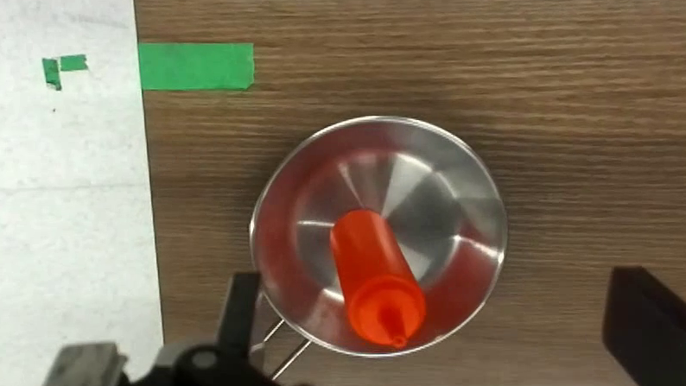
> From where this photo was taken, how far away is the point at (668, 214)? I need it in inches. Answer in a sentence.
The camera sees the point at (668, 214) at a depth of 14.5 inches.
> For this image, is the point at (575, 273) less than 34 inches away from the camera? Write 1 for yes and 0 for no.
1
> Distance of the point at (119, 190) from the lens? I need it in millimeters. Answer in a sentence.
The estimated depth of the point at (119, 190) from the camera is 1065 millimeters.
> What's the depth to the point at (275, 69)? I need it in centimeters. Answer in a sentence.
From where the picture was taken, the point at (275, 69) is about 34.0 centimeters away.
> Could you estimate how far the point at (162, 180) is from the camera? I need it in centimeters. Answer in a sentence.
The point at (162, 180) appears at a camera distance of 35.5 centimeters.
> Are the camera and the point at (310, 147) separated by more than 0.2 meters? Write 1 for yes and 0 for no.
1
